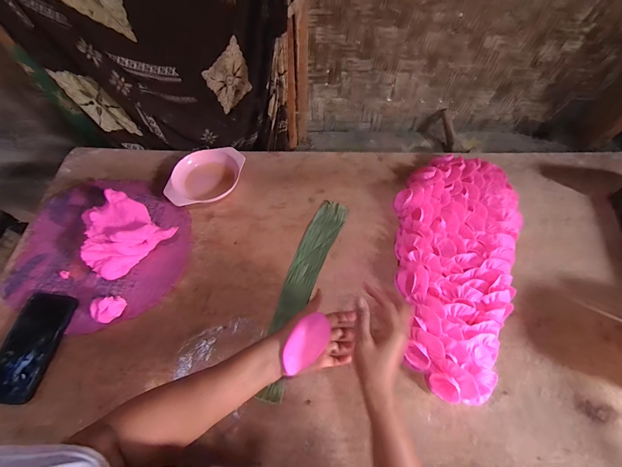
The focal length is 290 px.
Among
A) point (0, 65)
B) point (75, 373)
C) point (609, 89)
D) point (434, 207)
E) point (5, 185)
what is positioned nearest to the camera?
point (75, 373)

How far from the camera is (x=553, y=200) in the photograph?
67.7cm

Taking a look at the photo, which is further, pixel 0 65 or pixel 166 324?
pixel 0 65

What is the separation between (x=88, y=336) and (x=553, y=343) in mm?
814

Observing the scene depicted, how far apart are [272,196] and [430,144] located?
0.51m

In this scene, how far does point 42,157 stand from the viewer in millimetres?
883

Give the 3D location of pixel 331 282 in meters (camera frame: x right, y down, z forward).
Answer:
(0.041, 0.096, 0.568)

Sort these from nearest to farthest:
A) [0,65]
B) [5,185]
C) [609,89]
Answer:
[609,89]
[0,65]
[5,185]

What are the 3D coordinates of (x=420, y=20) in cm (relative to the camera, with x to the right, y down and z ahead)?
(24.1, -46.9, 63.3)

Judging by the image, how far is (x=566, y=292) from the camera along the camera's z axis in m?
0.56

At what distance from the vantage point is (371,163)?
2.354ft

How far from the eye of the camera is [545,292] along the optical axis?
22.16 inches

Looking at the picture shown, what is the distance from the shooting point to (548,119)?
0.86m

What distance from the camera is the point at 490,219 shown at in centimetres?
60.6

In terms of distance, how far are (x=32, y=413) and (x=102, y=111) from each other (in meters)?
0.58

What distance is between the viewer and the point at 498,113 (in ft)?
2.79

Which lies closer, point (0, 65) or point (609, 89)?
point (609, 89)

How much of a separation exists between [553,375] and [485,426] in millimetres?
153

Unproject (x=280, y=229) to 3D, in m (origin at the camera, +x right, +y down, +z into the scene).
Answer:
(-0.067, -0.009, 0.631)

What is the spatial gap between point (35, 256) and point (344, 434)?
66.7 cm

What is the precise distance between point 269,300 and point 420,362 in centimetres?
28.8

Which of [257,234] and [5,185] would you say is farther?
[5,185]

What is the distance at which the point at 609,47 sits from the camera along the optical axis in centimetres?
68.2
